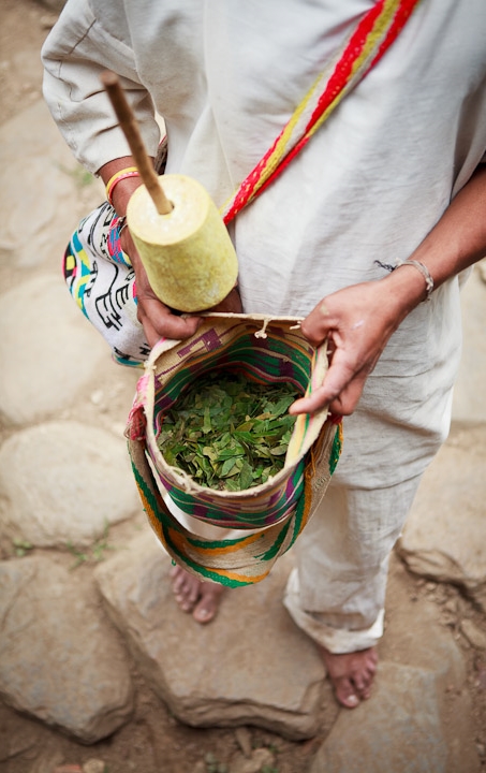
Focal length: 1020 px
Based on the photo, the length of the rolled pant cuff near 326,631 is estimated at 0.17m.
As far as I can tell, the wooden stick near 135,141 is 1.00m from the camera.
Measured point to point, the wooden stick near 135,141 and the rolled pant cuff near 326,631 are 1.01m apart.
